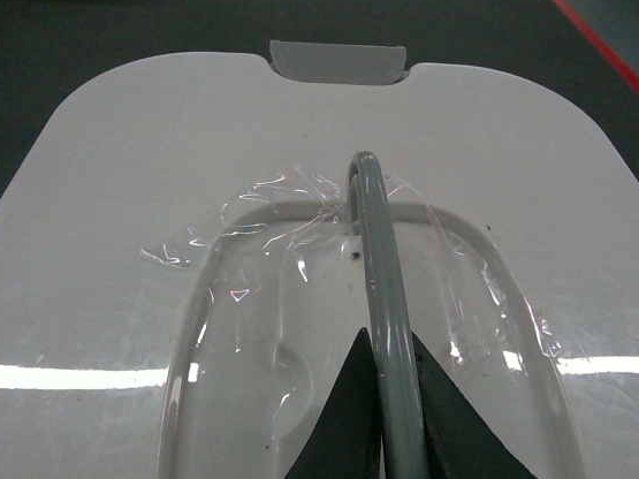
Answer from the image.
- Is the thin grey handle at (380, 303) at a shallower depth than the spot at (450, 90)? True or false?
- True.
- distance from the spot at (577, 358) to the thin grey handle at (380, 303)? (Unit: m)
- I get 0.076 meters.
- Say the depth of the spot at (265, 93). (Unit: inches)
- Around 7.8 inches.
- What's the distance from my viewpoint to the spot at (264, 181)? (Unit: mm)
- I'd estimate 164 millimeters.
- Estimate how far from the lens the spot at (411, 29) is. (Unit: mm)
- Maybe 737 millimeters.
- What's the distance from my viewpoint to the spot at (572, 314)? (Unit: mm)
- 138 millimeters or so.
